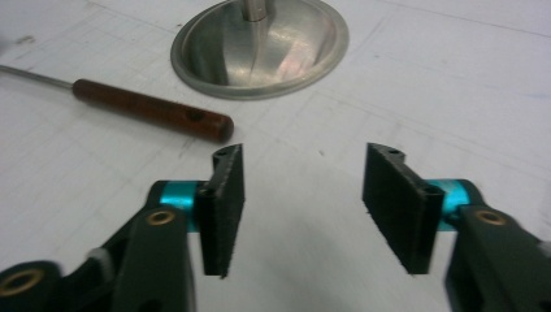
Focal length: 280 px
From the camera, how far is the brown wooden handle? Tell me briefly. -> Around 0.168 m.
Please work out how wide the brown wooden handle is. Tell me briefly. -> Around 0.015 m across.
